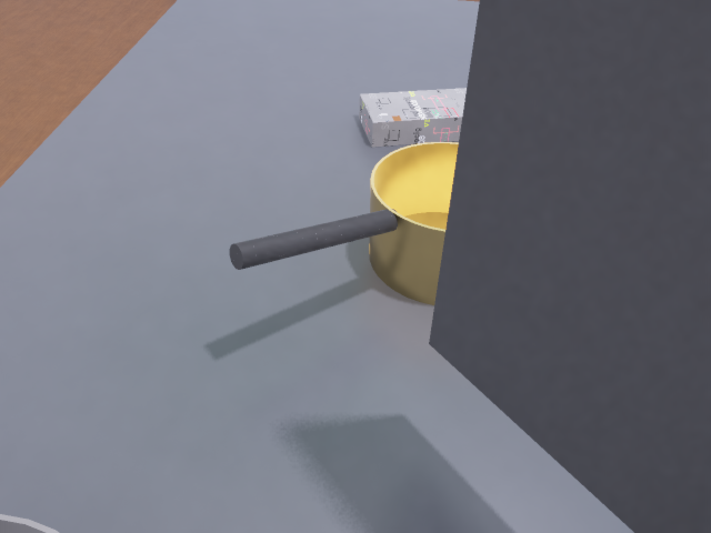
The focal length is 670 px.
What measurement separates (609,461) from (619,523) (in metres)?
0.139

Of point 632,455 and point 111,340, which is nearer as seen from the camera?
point 632,455

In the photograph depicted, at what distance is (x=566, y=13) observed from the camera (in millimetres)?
306

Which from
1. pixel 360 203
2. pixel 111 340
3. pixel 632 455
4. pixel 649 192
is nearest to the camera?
pixel 649 192

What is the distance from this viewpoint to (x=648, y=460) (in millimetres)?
365

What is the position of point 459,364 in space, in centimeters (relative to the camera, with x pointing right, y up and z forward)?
(7.6, -7.2, 48.4)

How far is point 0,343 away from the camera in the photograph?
61.4cm

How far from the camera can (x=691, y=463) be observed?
0.341 meters

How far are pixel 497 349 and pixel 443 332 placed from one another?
5.4 centimetres

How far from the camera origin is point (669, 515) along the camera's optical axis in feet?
1.203

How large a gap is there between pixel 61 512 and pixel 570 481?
1.265ft

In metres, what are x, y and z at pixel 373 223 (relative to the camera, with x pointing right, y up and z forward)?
(0.017, 0.040, 0.616)

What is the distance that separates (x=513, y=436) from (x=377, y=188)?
0.296 metres

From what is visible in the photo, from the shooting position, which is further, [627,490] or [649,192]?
[627,490]

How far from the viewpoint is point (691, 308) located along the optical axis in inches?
12.11

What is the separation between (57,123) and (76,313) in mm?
2046

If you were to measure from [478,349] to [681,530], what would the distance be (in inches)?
6.26

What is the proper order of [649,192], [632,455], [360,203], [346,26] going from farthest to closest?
[346,26] → [360,203] → [632,455] → [649,192]

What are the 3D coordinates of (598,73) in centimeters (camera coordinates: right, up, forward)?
(11.1, 8.8, 30.4)

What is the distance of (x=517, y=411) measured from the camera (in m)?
0.447

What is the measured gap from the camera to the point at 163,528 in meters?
0.481

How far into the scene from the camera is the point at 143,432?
21.42 inches
